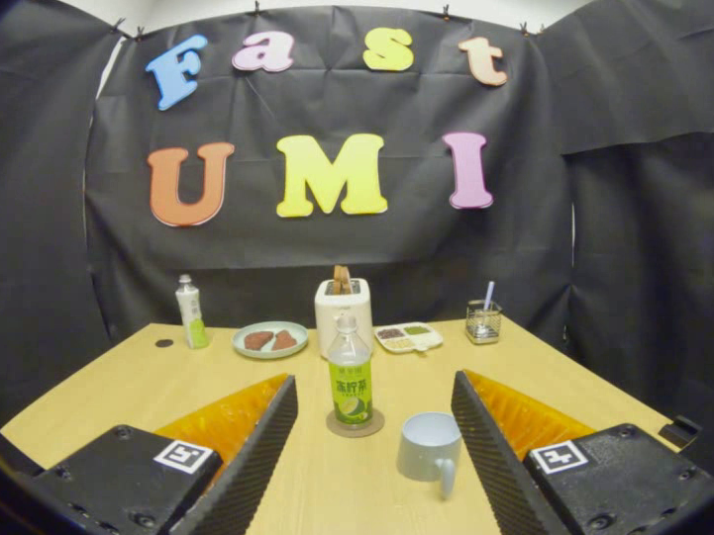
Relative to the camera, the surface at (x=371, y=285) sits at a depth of 989 mm.
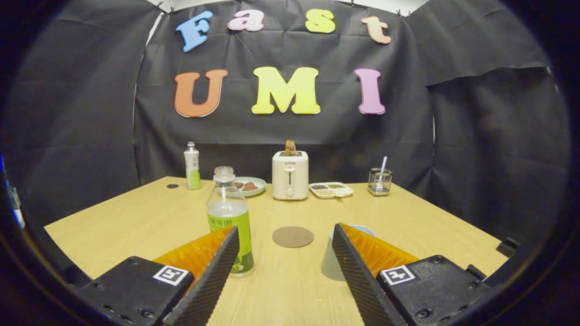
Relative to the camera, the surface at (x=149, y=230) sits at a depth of 340 mm.
